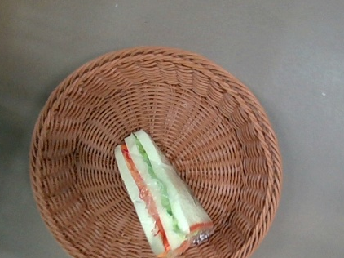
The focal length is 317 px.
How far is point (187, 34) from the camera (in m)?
0.373
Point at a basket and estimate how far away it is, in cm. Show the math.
Pixel: (248, 122)
Edge pixels: (30, 148), (281, 190)
Size in pixels = √((281 - 30)² + (190 - 148)²) = 254 px
Actual size ≈ 29.4 cm
Depth = focal length · actual size / size in pixels = 317 · 29.4 / 254 = 36.7 cm
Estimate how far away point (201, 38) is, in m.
0.373
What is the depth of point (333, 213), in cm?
41.2
